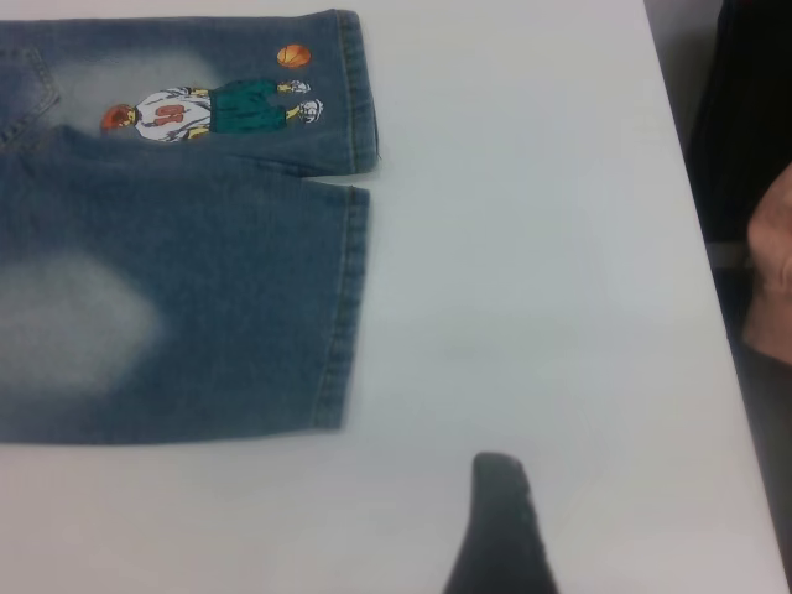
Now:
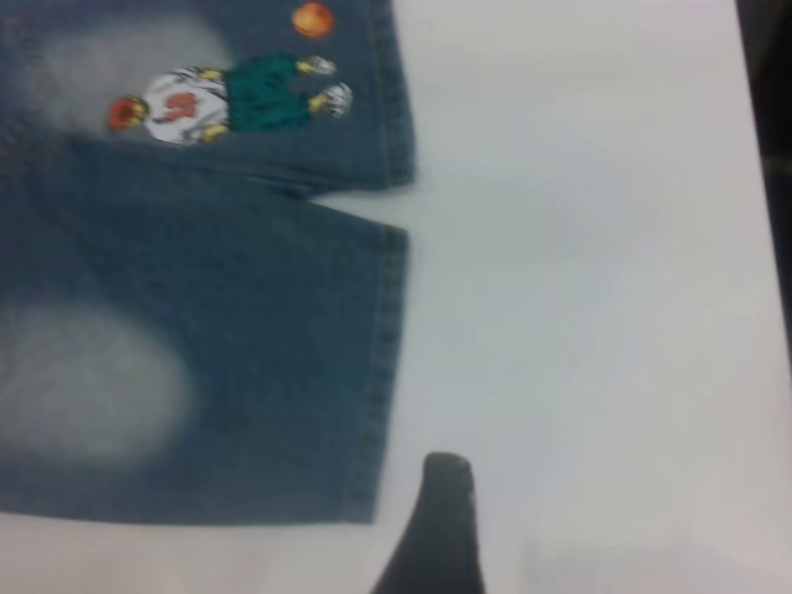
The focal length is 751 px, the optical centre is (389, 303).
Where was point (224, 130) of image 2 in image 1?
[207, 131]
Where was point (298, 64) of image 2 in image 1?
[279, 86]
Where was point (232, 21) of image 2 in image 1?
[221, 55]
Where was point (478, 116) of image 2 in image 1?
[432, 122]
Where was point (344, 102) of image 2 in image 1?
[317, 112]
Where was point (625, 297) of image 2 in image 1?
[567, 252]
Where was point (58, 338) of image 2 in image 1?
[37, 285]
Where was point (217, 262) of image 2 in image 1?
[194, 224]
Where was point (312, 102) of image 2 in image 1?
[289, 112]
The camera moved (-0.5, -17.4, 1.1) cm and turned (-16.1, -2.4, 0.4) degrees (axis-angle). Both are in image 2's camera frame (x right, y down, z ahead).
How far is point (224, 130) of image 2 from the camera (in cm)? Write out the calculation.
In image 1: (207, 131)
Lens distortion: small
Without the rotation = (207, 131) rotated by (16.1, 2.4, -0.4) degrees = (219, -109)
Disparity in y = -109 - 130 = -239 px
Pixels from centre = -109 - 303 = -412 px
Depth = (focal length * move down - pixels from centre * move ahead) / disparity = (751 * (-17.4) - (-412) * 1.1) / (-239) = (-13067.4 - (-453.2)) / (-239) = -12614.2 / (-239) = 52.8 cm
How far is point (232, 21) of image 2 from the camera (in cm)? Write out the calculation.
In image 1: (221, 55)
Lens distortion: small
Without the rotation = (221, 55) rotated by (16.1, 2.4, -0.4) degrees = (229, -206)
Disparity in y = -206 - 21 = -227 px
Pixels from centre = -206 - 303 = -509 px
Depth = (focal length * move down - pixels from centre * move ahead) / disparity = (751 * (-17.4) - (-509) * 1.1) / (-227) = (-13067.4 - (-559.9)) / (-227) = -12507.5 / (-227) = 55.1 cm
